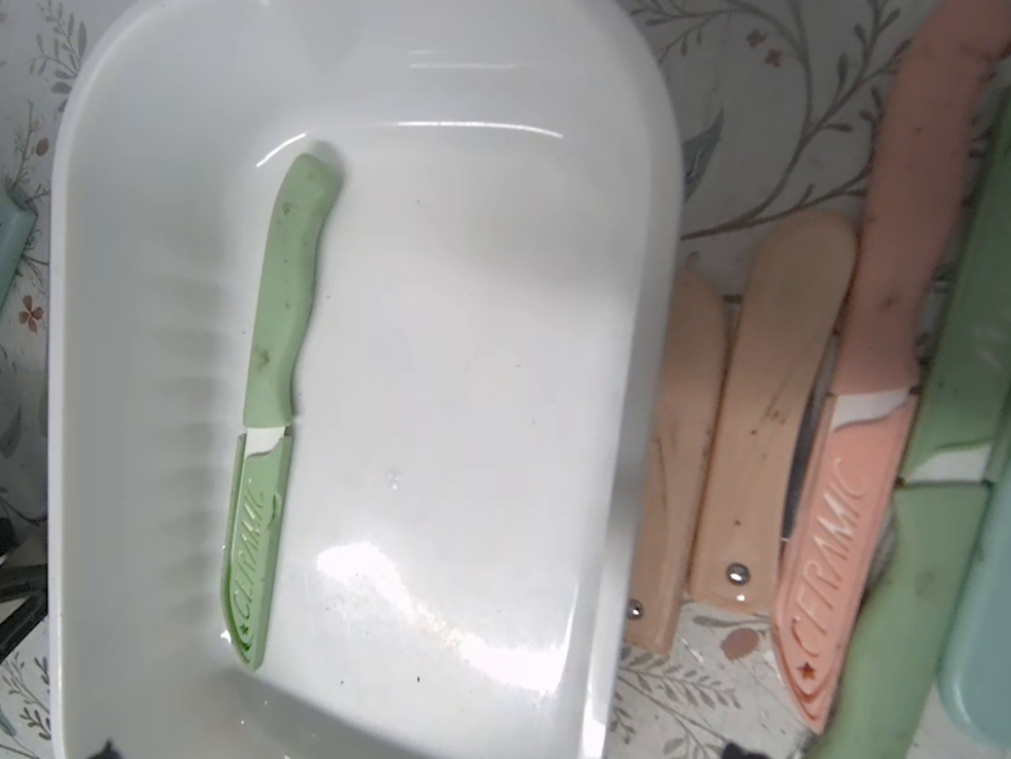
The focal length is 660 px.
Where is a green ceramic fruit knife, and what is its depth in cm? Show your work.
Location: (311, 183)
Endpoints: (232, 644), (312, 156)
Apparent size = sqrt((312 - 232)^2 + (644 - 156)^2) = 495 px
Real size ≈ 16.6 cm
Depth = focal length * real size / apparent size = 660 * 16.6 / 495 = 22.1 cm
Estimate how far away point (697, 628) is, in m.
0.190
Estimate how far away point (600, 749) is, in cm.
13.7
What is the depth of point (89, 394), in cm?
19.9
